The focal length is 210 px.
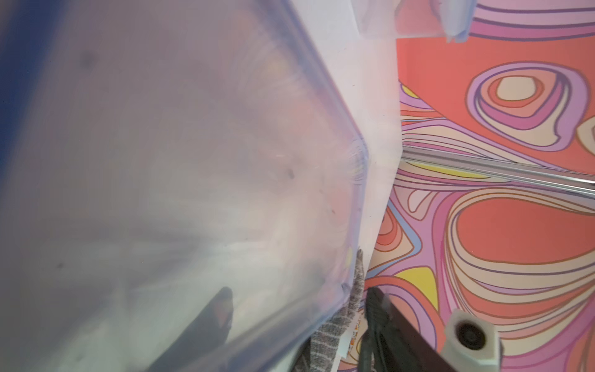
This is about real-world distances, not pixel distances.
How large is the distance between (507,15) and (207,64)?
1.283 ft

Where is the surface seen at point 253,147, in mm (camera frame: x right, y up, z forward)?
(-26, 20, 120)

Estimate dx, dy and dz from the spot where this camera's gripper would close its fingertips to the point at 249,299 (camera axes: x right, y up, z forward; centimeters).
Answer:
(-3.6, -2.9, 5.5)

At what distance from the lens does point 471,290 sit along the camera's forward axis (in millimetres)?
505

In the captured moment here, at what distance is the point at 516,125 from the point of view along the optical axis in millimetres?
423

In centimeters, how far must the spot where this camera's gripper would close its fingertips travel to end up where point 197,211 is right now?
6.2

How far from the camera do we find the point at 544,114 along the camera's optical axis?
378 millimetres

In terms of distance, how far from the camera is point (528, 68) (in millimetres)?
317

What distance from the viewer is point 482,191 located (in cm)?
55.9

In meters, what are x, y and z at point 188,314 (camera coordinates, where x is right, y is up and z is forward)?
(-0.058, -0.064, 0.109)

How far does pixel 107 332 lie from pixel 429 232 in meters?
0.67

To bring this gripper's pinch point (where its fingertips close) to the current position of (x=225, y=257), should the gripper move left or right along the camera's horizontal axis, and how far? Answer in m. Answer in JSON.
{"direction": "left", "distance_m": 0.043}

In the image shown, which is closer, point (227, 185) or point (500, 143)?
point (227, 185)

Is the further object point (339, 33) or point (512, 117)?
point (512, 117)

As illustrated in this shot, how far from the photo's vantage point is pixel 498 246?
0.51 metres

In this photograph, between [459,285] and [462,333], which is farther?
[459,285]

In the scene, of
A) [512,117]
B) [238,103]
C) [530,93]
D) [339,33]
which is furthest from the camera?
[512,117]

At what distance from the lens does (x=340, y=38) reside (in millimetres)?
172

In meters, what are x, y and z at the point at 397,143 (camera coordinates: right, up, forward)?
(0.242, 0.090, 0.508)

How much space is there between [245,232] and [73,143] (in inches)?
3.43

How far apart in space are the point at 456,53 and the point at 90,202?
46.5 centimetres

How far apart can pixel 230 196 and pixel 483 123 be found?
568 mm

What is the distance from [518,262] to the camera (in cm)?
48.5

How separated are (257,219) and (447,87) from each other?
0.45 m

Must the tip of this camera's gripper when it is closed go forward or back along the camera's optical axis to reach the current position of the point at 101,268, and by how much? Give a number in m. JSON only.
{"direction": "back", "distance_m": 0.022}

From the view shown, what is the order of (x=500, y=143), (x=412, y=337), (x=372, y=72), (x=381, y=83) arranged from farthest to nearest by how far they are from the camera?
(x=500, y=143), (x=381, y=83), (x=372, y=72), (x=412, y=337)

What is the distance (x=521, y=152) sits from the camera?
48.6 centimetres
